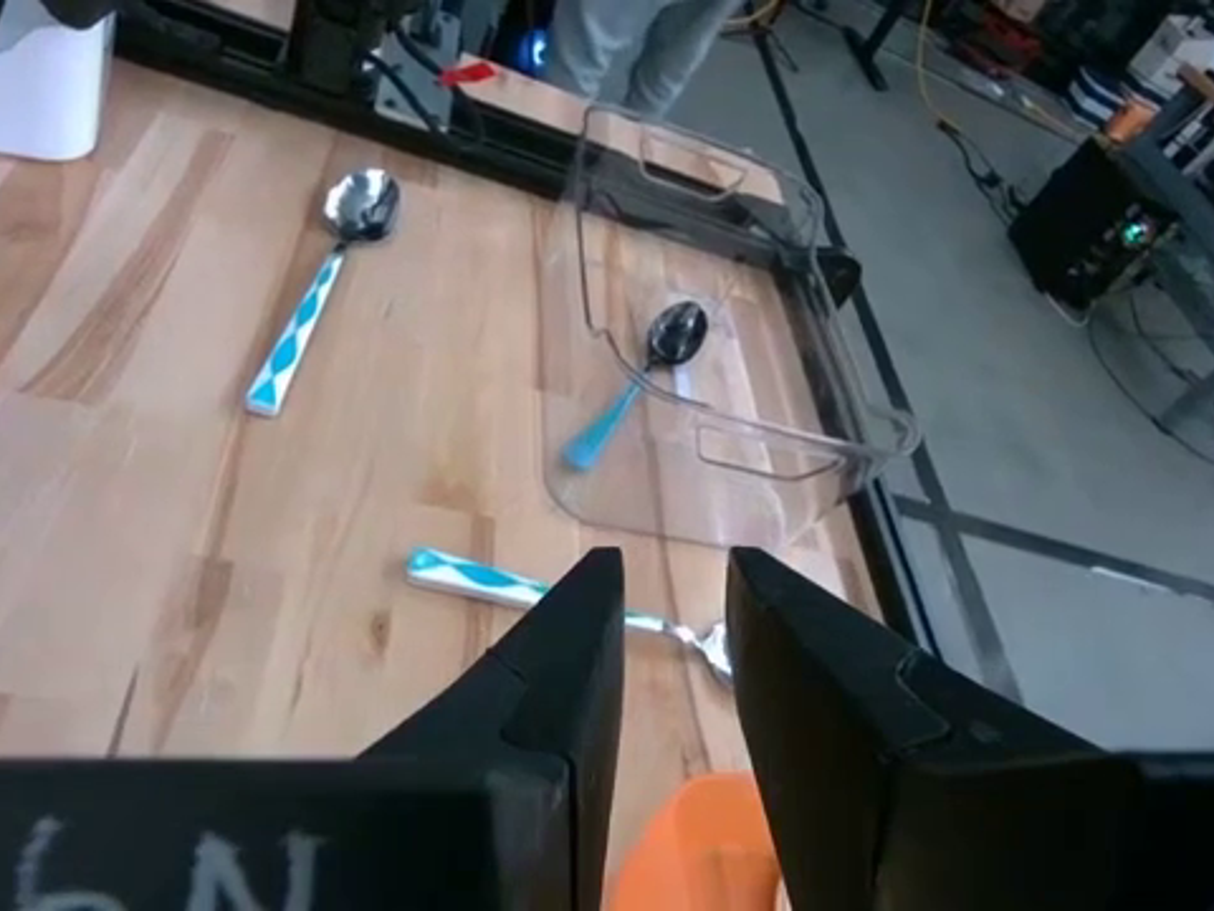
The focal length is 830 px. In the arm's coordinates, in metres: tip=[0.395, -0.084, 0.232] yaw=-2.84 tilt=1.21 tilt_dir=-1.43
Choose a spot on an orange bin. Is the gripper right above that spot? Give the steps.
Orange bin: pixel (701, 864)
Spot straight below the gripper: below the image
Offset right in the image ≈ 0.124 m
Offset up in the image ≈ 0.059 m
Image right, in the arm's axes = (cos(yaw), sin(yaw)) = (cos(-2.84), sin(-2.84)) = (-0.955, -0.297)
Image up, in the arm's axes = (-sin(yaw), cos(yaw)) = (0.297, -0.955)
Move = offset right × image right + offset up × image up = 0.124 × (-0.955, -0.297) + 0.059 × (0.297, -0.955) = (-0.101, -0.093) m
Target = tip + move = (0.395, -0.084) + (-0.101, -0.093) = (0.294, -0.177) m
Distance to move = √((-0.101)² + (-0.093)²) = 0.137 m
Lined up (within 0.02 m)? 0.137 ≥ 0.02, so no
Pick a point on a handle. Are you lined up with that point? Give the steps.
Handle: pixel (274, 378)
Spot straight below the gripper: below the image
Offset right in the image ≈ -0.098 m
Offset up in the image ≈ 0.239 m
Image right, in the arm's axes = (cos(yaw), sin(yaw)) = (cos(-2.84), sin(-2.84)) = (-0.955, -0.297)
Image up, in the arm's axes = (-sin(yaw), cos(yaw)) = (0.297, -0.955)
Move = offset right × image right + offset up × image up = -0.098 × (-0.955, -0.297) + 0.239 × (0.297, -0.955) = (0.165, -0.199) m
Target = tip + move = (0.395, -0.084) + (0.165, -0.199) = (0.560, -0.283) m
Distance to move = √(0.165² + (-0.199)²) = 0.259 m
Lined up (within 0.02 m)? 0.259 ≥ 0.02, so no
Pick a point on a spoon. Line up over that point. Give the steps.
Spoon: pixel (362, 198)
Spot straight below the gripper: below the image
Offset right in the image ≈ -0.095 m
Offset up in the image ≈ 0.389 m
Image right, in the arm's axes = (cos(yaw), sin(yaw)) = (cos(-2.84), sin(-2.84)) = (-0.955, -0.297)
Image up, in the arm's axes = (-sin(yaw), cos(yaw)) = (0.297, -0.955)
Move = offset right × image right + offset up × image up = -0.095 × (-0.955, -0.297) + 0.389 × (0.297, -0.955) = (0.206, -0.343) m
Target = tip + move = (0.395, -0.084) + (0.206, -0.343) = (0.601, -0.427) m
Distance to move = √(0.206² + (-0.343)²) = 0.400 m
Lined up to begin with (within 0.02 m)? 0.400 ≥ 0.02, so no
